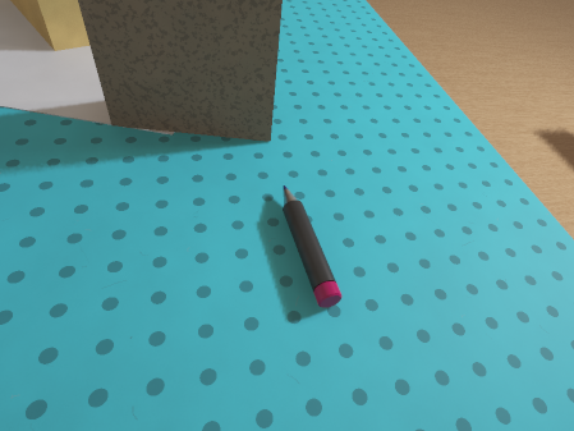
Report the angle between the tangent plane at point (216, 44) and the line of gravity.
Roughly 0 deg
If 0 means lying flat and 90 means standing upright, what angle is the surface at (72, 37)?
Roughly 90 deg
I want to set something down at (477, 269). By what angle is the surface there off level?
Roughly 0 deg
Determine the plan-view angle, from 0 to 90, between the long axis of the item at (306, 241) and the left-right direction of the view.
Roughly 74 deg
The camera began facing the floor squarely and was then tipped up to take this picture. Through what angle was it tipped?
Roughly 43 deg
